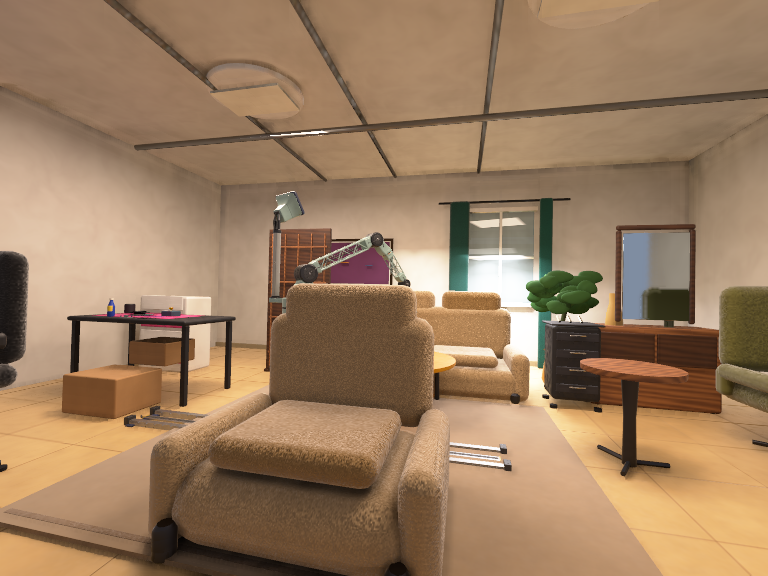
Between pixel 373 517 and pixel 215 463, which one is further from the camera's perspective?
pixel 215 463

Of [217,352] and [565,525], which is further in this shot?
[217,352]

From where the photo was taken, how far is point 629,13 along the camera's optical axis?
2.318 m

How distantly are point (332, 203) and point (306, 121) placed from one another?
82.18 inches

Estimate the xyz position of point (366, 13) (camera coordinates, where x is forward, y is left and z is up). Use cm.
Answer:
(244.4, 12.2, 191.6)

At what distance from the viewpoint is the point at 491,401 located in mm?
3476

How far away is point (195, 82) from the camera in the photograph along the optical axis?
10.844 feet

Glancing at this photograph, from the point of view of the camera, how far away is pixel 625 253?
3.415 metres

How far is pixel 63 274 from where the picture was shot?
3999 mm

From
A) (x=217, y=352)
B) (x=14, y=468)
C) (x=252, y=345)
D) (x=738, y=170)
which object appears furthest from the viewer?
(x=252, y=345)

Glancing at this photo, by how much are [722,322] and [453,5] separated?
120.96 inches

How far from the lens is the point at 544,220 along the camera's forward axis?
201.13 inches

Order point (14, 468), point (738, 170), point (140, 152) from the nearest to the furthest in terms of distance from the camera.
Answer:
1. point (14, 468)
2. point (738, 170)
3. point (140, 152)

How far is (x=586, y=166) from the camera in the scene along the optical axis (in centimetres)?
518.2

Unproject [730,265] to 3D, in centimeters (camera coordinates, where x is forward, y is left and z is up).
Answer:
(410.1, -405.8, 26.3)

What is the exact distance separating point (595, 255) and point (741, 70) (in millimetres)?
2564

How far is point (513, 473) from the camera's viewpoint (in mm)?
2026

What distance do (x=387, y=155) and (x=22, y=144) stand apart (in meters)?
4.027

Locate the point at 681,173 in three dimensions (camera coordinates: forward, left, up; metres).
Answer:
(4.911, -4.172, 1.606)

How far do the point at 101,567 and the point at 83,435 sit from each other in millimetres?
1574

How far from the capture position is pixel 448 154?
4873 millimetres

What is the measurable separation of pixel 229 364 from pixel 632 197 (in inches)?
227.55

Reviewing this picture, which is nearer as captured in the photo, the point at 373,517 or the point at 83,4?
the point at 373,517
